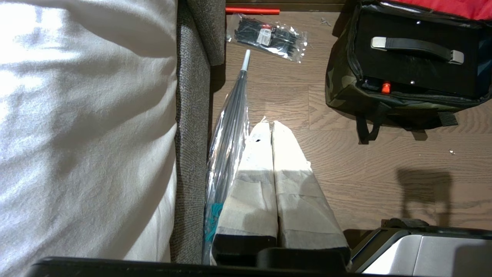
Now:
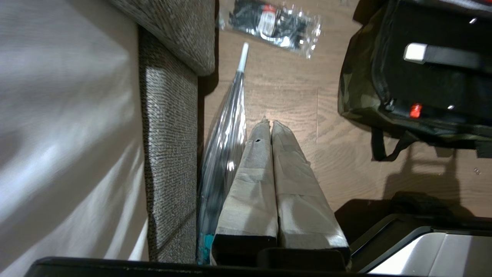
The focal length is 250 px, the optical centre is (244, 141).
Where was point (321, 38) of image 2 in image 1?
[308, 47]
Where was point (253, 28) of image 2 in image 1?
[254, 41]
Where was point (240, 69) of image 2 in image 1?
[243, 69]
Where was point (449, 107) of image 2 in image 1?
[411, 82]
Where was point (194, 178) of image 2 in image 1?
[205, 142]
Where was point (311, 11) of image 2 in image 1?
[299, 28]
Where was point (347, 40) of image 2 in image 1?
[329, 49]
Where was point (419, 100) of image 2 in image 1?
[387, 77]
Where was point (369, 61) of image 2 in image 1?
[345, 51]
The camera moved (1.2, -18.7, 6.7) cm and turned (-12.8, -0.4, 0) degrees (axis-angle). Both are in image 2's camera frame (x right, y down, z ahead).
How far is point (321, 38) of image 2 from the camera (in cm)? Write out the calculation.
In image 1: (308, 47)
Lens distortion: small
Without the rotation = (308, 47) rotated by (12.8, 0.4, 0) degrees = (318, -24)
Disparity in y = -24 − 38 = -62 px
Pixels from centre = -24 − 141 = -165 px
Depth = (focal length × move down − pixels from centre × move ahead) / disparity = (250 × (-18.7) − (-165) × 6.7) / (-62) = (-4675 − (-1105.5)) / (-62) = -3569.5 / (-62) = 57.6 cm
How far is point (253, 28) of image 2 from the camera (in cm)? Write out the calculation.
In image 1: (254, 41)
Lens distortion: small
Without the rotation = (254, 41) rotated by (12.8, 0.4, 0) degrees = (257, -32)
Disparity in y = -32 − 28 = -60 px
Pixels from centre = -32 − 141 = -173 px
Depth = (focal length × move down − pixels from centre × move ahead) / disparity = (250 × (-18.7) − (-173) × 6.7) / (-60) = (-4675 − (-1159.1)) / (-60) = -3515.9 / (-60) = 58.6 cm
